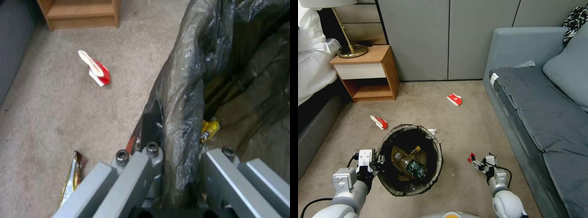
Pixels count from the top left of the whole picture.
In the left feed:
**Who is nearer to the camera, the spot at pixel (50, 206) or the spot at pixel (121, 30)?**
The spot at pixel (50, 206) is closest.

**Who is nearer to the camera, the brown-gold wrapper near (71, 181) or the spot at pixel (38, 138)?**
The brown-gold wrapper near (71, 181) is closest.

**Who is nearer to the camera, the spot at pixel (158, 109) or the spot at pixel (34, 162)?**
The spot at pixel (158, 109) is closest.

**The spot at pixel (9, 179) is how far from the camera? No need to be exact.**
That's 482 millimetres.

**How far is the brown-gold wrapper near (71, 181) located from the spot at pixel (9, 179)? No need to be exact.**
Just about 218 millimetres.

